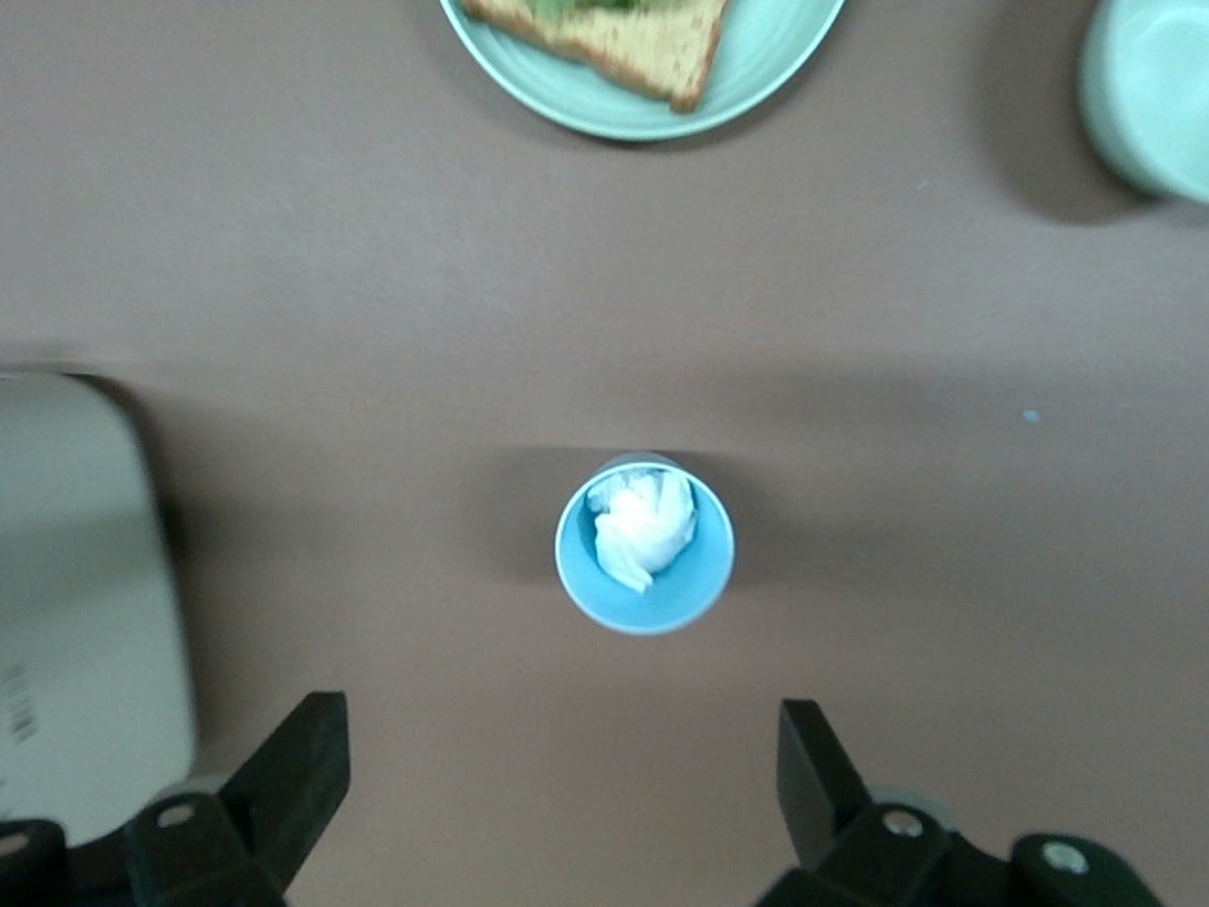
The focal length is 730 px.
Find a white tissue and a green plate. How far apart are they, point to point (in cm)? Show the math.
White tissue: pixel (645, 505), depth ≈ 35.1 cm
Green plate: pixel (769, 36), depth ≈ 34.1 cm
Gap across the image ≈ 22.8 cm
Depth gap = 35.1 - 34.1 = 1.0 cm
Straight-line distance = √(gap across the image² + depth gap²) = √(22.8² + 1.0²) = 22.8 cm
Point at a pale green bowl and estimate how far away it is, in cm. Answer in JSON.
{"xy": [1143, 74], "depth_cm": 33.9}
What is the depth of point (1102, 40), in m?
0.319
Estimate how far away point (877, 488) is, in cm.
39.1
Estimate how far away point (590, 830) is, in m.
0.434
